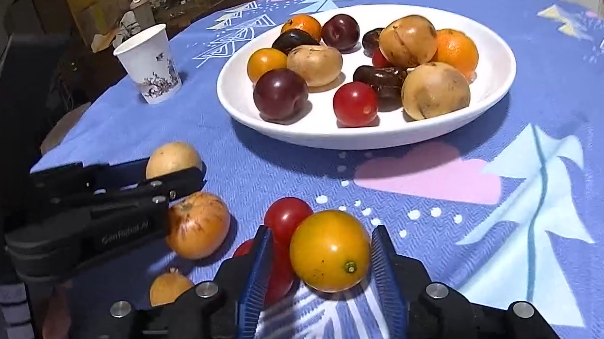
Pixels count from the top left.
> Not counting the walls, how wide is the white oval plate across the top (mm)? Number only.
246
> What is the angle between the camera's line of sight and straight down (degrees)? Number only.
46
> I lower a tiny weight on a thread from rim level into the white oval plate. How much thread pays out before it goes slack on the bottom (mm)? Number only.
32
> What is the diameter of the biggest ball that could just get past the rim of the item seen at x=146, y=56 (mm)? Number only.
64
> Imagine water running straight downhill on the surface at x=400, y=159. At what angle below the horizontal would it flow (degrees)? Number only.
0
